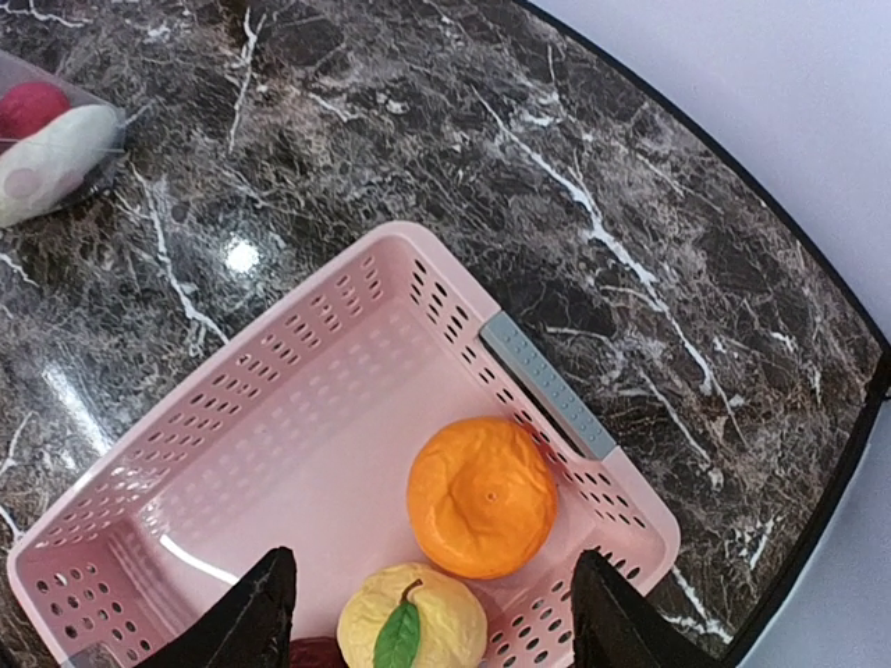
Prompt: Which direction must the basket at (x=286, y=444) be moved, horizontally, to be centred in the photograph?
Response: Right.

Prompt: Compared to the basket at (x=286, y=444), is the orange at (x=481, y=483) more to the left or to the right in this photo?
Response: Right.

